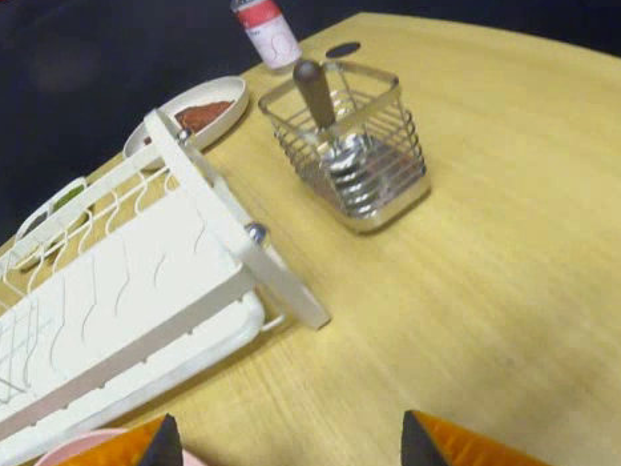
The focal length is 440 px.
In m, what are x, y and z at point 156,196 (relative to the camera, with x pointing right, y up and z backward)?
(-0.166, 0.046, -0.449)

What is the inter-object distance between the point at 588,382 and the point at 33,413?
291mm

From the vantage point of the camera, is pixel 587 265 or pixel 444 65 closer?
pixel 587 265

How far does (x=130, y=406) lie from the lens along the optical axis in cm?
23.2

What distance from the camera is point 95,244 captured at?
0.430m

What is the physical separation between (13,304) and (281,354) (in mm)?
379

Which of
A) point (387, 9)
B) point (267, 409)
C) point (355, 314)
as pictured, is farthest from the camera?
point (387, 9)

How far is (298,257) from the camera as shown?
11.74 inches

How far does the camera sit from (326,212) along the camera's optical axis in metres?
0.324

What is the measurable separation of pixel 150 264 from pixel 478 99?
33.4cm

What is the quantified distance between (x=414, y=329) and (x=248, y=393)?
0.100 metres

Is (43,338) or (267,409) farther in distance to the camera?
(43,338)

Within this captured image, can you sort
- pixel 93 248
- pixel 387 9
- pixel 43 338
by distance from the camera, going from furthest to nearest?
pixel 387 9 → pixel 93 248 → pixel 43 338

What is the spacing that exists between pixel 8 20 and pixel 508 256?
0.757m

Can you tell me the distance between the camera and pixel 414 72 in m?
0.438

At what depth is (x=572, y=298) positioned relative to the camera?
0.633 feet

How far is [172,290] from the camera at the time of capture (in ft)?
1.049

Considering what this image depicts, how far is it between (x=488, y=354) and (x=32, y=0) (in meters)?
0.772

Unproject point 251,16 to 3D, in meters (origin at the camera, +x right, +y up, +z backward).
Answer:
(-0.070, 0.321, -0.494)

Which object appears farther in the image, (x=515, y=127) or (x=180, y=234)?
(x=180, y=234)

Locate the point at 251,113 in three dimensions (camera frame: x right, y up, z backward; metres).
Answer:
(-0.072, 0.172, -0.526)

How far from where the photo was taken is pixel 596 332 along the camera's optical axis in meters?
0.174

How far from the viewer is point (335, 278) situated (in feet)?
0.883
